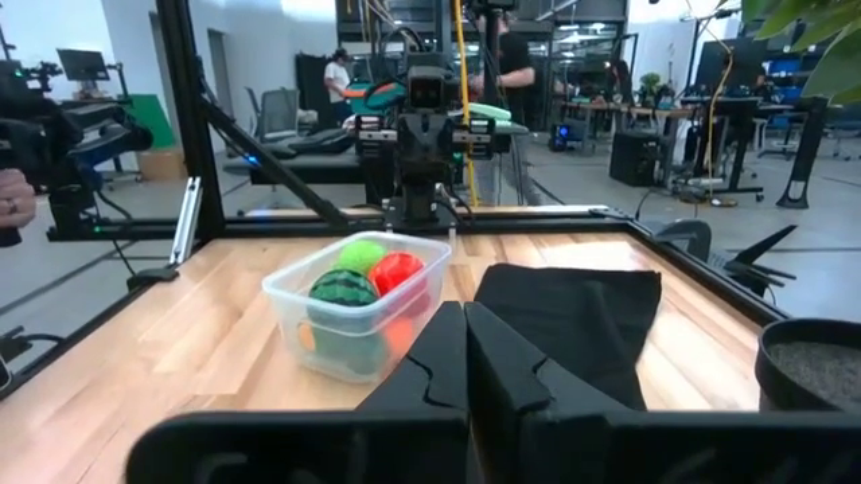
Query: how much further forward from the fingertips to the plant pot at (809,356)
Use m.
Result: 0.137 m.
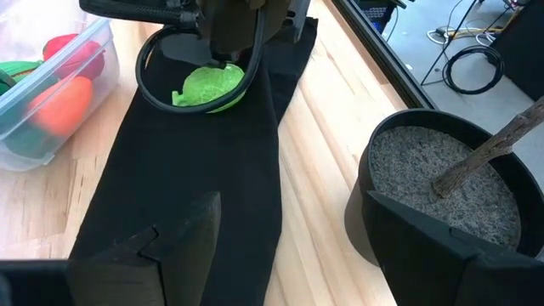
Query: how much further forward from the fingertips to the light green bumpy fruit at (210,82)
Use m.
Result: 0.194 m.
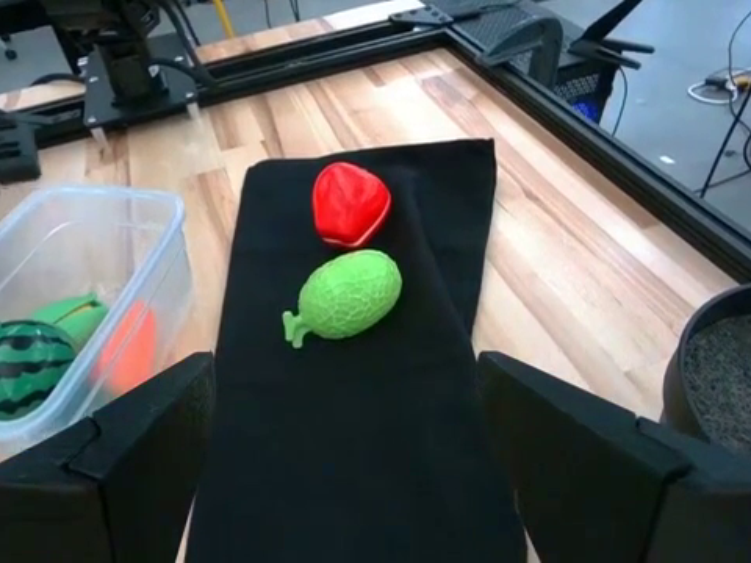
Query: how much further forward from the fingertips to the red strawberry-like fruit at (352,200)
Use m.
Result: 0.267 m.
